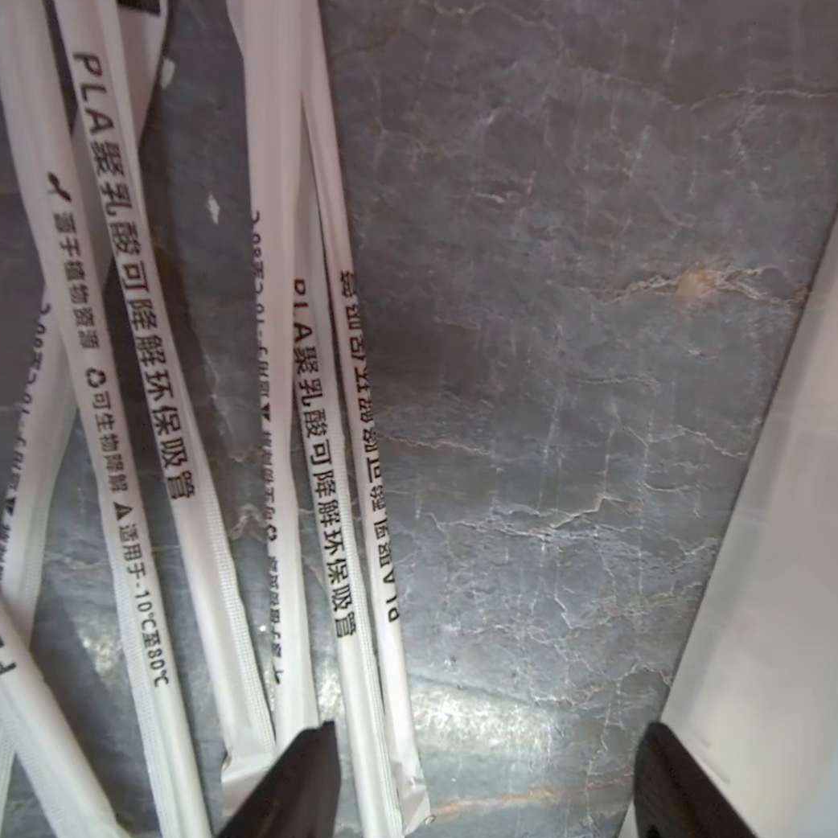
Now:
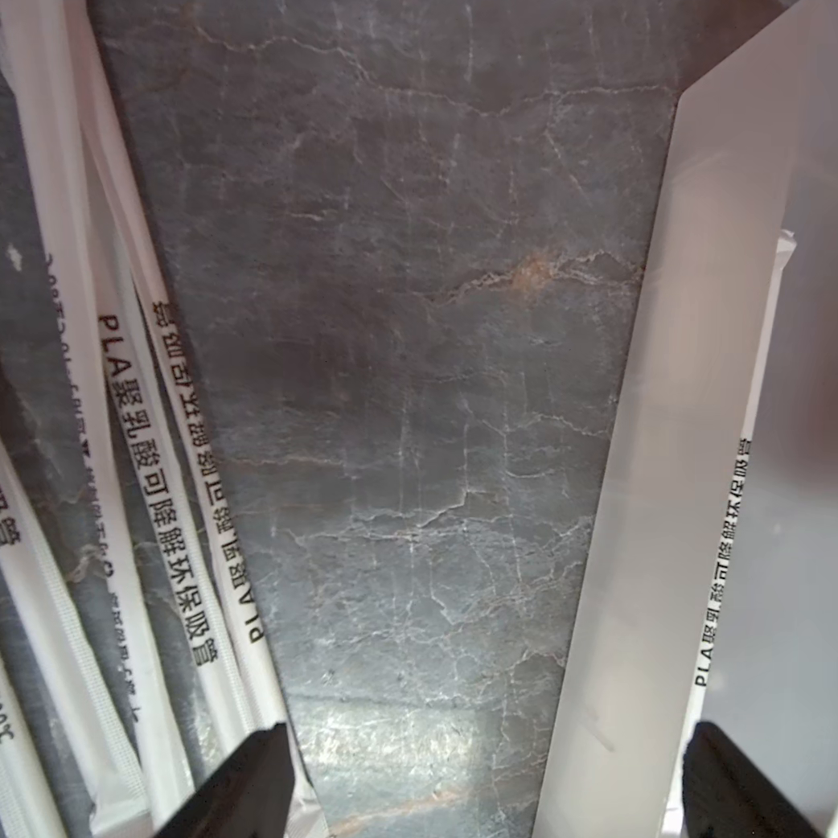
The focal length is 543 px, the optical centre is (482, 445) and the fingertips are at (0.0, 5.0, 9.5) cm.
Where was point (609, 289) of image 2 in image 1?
[771, 306]
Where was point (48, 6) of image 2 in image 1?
out of view
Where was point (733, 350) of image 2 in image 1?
out of view
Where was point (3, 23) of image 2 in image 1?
out of view
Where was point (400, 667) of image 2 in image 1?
[516, 663]
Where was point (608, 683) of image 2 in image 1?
[717, 709]
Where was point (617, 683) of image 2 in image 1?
[726, 711]
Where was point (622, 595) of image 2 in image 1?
[743, 623]
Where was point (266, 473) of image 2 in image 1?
[418, 455]
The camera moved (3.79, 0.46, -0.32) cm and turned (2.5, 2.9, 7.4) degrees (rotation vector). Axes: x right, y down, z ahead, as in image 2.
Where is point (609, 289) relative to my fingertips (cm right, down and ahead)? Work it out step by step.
In image 1: (771, 306)
Lens distortion: small
Corrected for the turn = (771, 306) rotated by (-2.5, -2.9, -7.4) degrees = (716, 301)
Shift in x = 716 - 609 = 107 px
Pixels from centre = 716 - 482 = 234 px
Depth = (focal length × move right - pixels from centre × move ahead) / shift = (543 × 3.79 - 234 × (-0.32)) / 107 = (2057.97 - (-74.88)) / 107 = 2132.85 / 107 = 19.9 cm
Right of the camera ≈ 4.6 cm
Down from the camera ≈ -5.3 cm
From the fingertips = (right, down, depth) - fingertips = (4.6, -5.3, 19.9) - (0.0, 5.0, 9.5) = (4.6, -10.3, 10.4) cm
Would the fingertips close on that exact spot? no
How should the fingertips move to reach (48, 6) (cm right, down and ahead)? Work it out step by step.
In image 1: out of view, so can't triangulate
Estimated depth ≈ 12.5 cm
Right of the camera ≈ -10.1 cm
Down from the camera ≈ -9.5 cm
From the fingertips = (right, down, depth) - fingertips = (-10.1, -9.5, 12.5) - (0.0, 5.0, 9.5) = (-10.1, -14.5, 3.0) cm
Would the fingertips close on that exact spot? no
